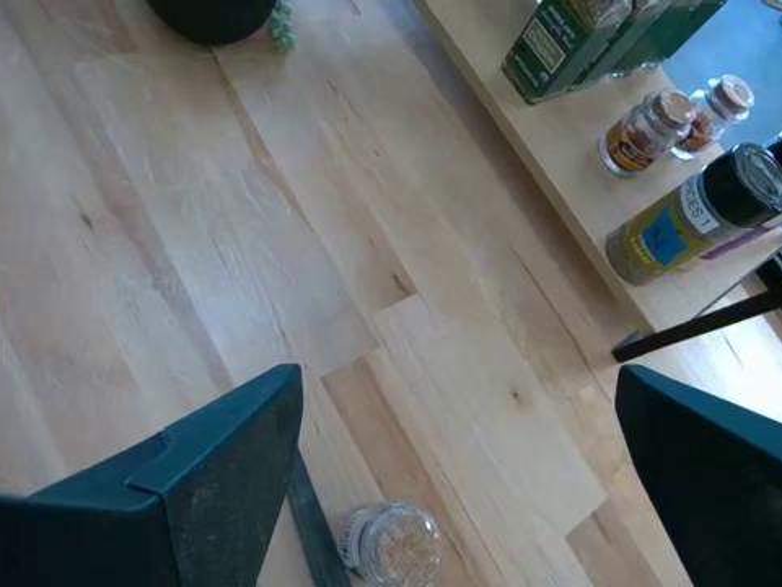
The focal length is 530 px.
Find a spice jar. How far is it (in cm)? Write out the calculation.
Pixel: (650, 127)
Opposite edges: (629, 111), (665, 153)
Apparent span = sqrt((665 - 629)^2 + (153 - 111)^2) = 55 px
Physical span: about 3.9 cm
Distance from the camera = focal length * physical span / apparent span = 530 * 3.9 / 55 = 37.6 cm
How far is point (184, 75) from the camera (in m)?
0.354
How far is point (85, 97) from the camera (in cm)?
32.5
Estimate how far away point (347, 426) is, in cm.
30.5
